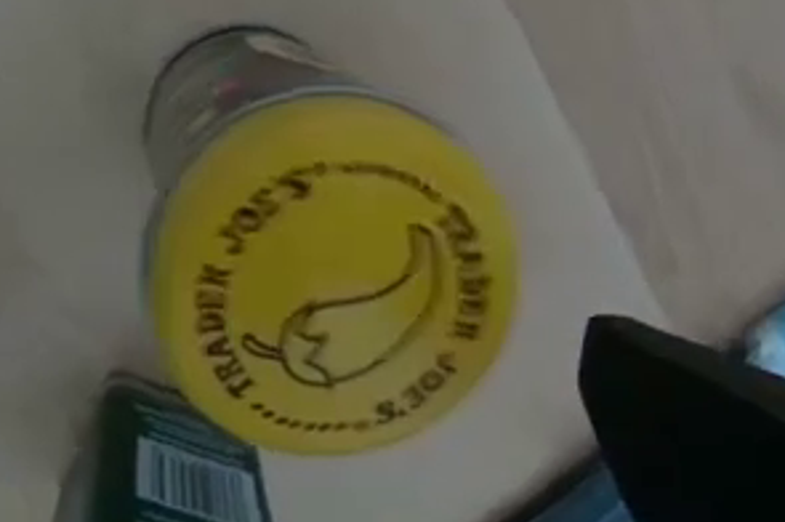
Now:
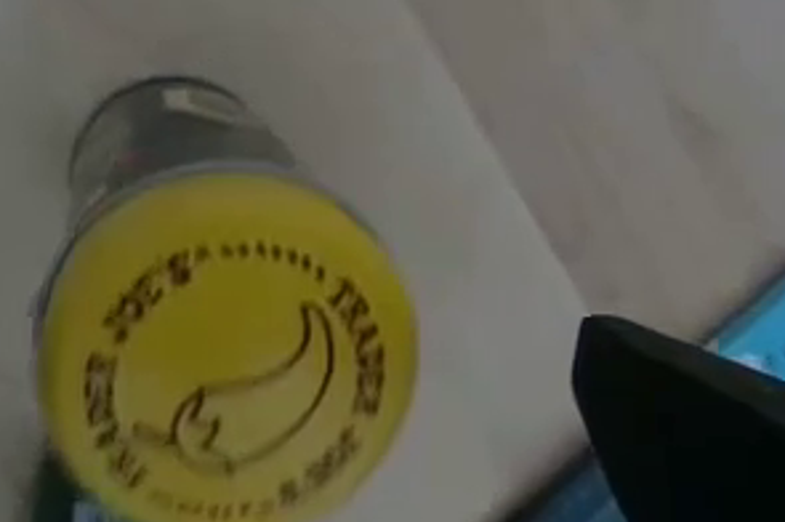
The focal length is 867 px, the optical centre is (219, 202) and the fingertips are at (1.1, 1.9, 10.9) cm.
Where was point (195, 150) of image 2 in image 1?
[298, 82]
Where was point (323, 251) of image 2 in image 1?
[435, 175]
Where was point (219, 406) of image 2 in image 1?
[327, 320]
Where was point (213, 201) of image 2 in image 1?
[328, 121]
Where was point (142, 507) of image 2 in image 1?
[242, 418]
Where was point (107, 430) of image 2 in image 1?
[216, 339]
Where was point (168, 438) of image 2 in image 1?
[275, 350]
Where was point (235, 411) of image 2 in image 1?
[342, 327]
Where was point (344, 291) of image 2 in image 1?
[452, 215]
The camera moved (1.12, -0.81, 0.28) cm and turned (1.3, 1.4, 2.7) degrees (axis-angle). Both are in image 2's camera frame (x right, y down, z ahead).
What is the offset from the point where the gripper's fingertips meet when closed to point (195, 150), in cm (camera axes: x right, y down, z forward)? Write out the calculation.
Match in image 1: (298, 82)
Lens distortion: small
With the camera's turn undone = (298, 82) rotated by (-1.3, -1.4, -2.7) degrees = (271, 99)
Shift in x = 271 - 195 = 76 px
Pixels from centre = 271 - 219 = 52 px
Depth = (focal length * move right - pixels from centre * move ahead) / shift = (867 * 1.12 - 52 * 0.28) / 76 = (971.04 - 14.56) / 76 = 956.48 / 76 = 12.6 cm
Right of the camera = (x - centre x) * depth / focal length = (195 - 219) * 12.6 / 867 = -0.3 cm
Down from the camera = (y - centre y) * depth / focal length = (150 - 202) * 12.6 / 867 = -0.8 cm
From the fingertips = (right, down, depth) - fingertips = (-0.3, -0.8, 12.6) - (1.1, 1.9, 10.9) = (-1.4, -2.7, 1.7) cm
Between the fingers? no
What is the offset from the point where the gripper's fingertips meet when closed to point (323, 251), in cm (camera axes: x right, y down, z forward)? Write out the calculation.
Match in image 1: (435, 175)
Lens distortion: small
With the camera's turn undone = (435, 175) rotated by (-1.3, -1.4, -2.7) degrees = (411, 185)
Shift in x = 411 - 323 = 88 px
Pixels from centre = 411 - 219 = 192 px
Depth = (focal length * move right - pixels from centre * move ahead) / shift = (867 * 1.12 - 192 * 0.28) / 88 = (971.04 - 53.76) / 88 = 917.28 / 88 = 10.4 cm
Right of the camera = (x - centre x) * depth / focal length = (323 - 219) * 10.4 / 867 = 1.2 cm
Down from the camera = (y - centre y) * depth / focal length = (251 - 202) * 10.4 / 867 = 0.6 cm
From the fingertips = (right, down, depth) - fingertips = (1.2, 0.6, 10.4) - (1.1, 1.9, 10.9) = (0.1, -1.3, -0.5) cm
Between the fingers? maybe
